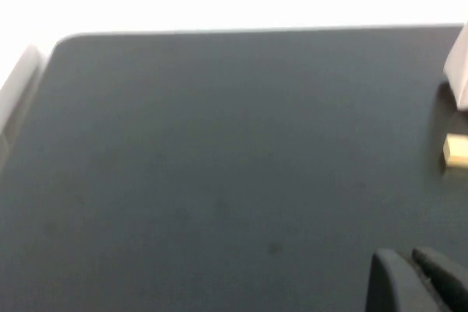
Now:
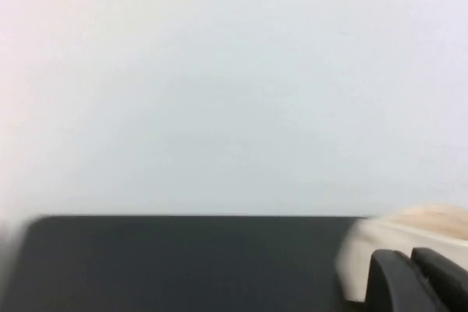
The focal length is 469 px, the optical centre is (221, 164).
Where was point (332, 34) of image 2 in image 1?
out of view
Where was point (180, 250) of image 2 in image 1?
[235, 62]
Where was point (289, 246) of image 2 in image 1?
[371, 55]
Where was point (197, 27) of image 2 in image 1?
out of view
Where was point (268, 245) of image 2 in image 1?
[344, 55]
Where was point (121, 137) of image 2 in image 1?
out of view
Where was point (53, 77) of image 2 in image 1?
out of view
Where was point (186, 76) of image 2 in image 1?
out of view
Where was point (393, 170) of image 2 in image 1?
out of view
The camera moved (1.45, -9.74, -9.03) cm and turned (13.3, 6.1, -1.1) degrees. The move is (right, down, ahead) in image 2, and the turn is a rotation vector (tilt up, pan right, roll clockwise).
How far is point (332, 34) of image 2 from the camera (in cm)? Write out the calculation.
In image 1: out of view, so can't triangulate
Estimated depth ≈ 50.8 cm
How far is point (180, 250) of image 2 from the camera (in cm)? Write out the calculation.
In image 1: (235, 62)
Lens distortion: small
Without the rotation = (235, 62) rotated by (-13.3, -6.1, 1.1) degrees = (186, 172)
Shift in y = 172 − 250 = -78 px
Pixels from centre = 172 − 164 = 8 px
Depth = (focal length × move down − pixels from centre × move ahead) / shift = (469 × (-9.74) − 8 × (-9.03)) / (-78) = (-4568.06 − (-72.24)) / (-78) = -4495.82 / (-78) = 57.6 cm
